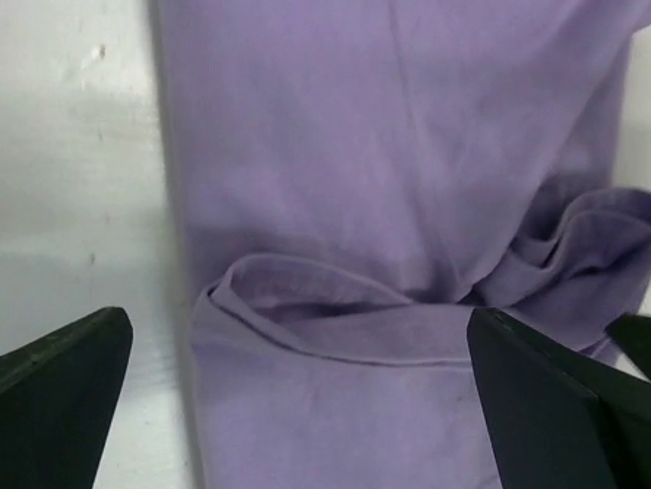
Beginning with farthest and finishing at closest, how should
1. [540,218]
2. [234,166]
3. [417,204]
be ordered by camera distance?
[540,218], [417,204], [234,166]

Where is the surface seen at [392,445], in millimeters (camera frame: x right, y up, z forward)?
(29, -87, 246)

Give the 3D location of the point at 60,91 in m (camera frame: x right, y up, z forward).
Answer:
(-0.077, 0.045, 0.166)

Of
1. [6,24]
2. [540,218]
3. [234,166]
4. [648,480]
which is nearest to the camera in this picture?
[648,480]

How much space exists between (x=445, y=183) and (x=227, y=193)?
90mm

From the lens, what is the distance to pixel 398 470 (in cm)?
25.2

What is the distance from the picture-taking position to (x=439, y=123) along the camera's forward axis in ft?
0.744

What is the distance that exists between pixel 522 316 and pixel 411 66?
0.122 metres

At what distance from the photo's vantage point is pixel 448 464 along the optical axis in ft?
0.858

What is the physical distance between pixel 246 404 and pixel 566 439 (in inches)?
5.70

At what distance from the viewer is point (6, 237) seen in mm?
168

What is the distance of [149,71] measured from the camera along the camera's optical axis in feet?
0.578

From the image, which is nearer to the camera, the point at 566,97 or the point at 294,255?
the point at 294,255

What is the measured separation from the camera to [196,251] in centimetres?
19.5

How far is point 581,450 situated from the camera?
87 millimetres

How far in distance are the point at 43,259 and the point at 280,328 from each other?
8.0cm

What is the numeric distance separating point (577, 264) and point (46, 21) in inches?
9.14

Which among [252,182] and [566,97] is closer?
[252,182]

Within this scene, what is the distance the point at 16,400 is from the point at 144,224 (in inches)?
3.82

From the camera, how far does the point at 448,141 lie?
0.230 m

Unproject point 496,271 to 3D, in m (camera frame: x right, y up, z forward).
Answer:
(0.074, -0.012, 0.249)

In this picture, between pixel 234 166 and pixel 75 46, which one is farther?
pixel 234 166

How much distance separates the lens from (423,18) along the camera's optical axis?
0.215 m
